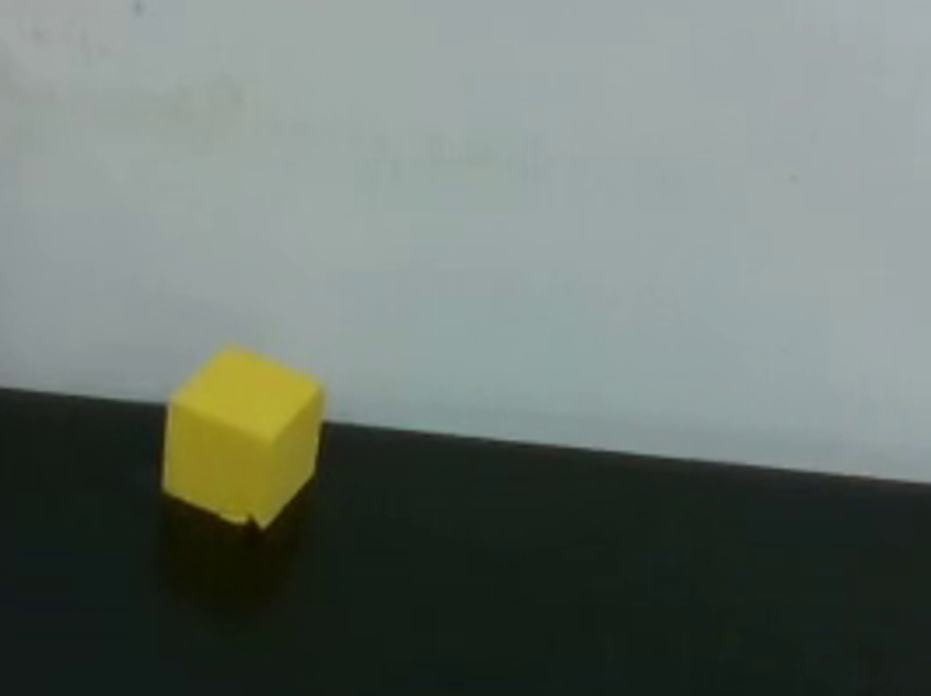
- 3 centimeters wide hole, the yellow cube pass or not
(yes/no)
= no
